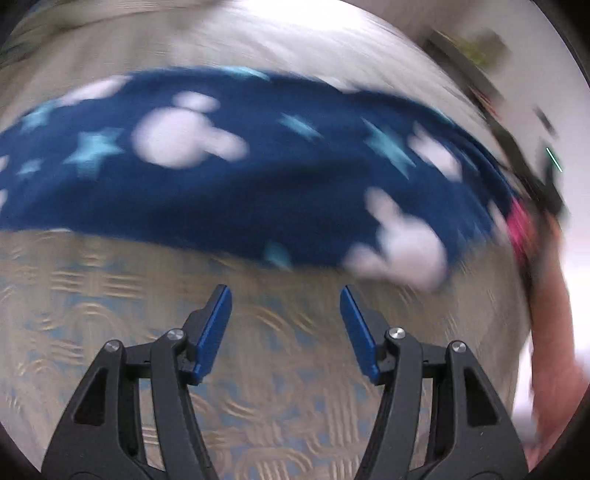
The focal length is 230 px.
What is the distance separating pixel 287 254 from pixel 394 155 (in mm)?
171

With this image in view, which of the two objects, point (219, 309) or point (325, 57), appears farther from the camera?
point (325, 57)

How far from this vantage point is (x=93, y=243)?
14.4 centimetres

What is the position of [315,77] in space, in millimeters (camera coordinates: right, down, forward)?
(47, -244, 285)

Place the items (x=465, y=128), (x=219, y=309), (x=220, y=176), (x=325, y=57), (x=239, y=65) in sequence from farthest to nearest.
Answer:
(x=465, y=128), (x=325, y=57), (x=239, y=65), (x=220, y=176), (x=219, y=309)

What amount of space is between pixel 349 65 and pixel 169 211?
41.4 cm

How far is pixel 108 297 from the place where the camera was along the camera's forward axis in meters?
0.14

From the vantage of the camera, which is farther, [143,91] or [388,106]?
[388,106]

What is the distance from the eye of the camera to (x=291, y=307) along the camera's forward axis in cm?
17.1

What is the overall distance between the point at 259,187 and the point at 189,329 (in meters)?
0.13

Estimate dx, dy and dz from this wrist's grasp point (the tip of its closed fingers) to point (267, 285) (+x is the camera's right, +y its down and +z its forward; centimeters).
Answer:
(-1.3, 0.2, 4.1)

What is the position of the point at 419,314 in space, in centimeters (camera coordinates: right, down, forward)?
(13.7, 7.8, 19.6)

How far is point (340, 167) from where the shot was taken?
0.675ft

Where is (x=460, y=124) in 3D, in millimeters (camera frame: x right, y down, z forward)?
(435, -279, 390)

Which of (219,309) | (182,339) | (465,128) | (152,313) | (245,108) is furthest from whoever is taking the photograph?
(465,128)

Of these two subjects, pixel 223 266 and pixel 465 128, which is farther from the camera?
pixel 465 128

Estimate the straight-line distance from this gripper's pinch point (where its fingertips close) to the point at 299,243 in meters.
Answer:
0.06

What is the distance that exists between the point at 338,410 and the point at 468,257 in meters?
0.26

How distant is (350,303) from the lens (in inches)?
3.95

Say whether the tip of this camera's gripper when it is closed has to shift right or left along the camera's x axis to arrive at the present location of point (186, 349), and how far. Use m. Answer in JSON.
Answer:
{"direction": "left", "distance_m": 0.037}

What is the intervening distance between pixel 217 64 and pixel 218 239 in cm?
26.5

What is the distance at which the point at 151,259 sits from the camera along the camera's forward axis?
0.510ft

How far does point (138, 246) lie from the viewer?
156 millimetres

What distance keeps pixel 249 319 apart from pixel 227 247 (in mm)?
57

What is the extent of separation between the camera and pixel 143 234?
15.9 centimetres

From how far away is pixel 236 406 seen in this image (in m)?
0.14

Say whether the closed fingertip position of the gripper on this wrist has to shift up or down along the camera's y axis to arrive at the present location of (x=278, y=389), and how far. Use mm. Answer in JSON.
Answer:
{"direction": "down", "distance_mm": 81}
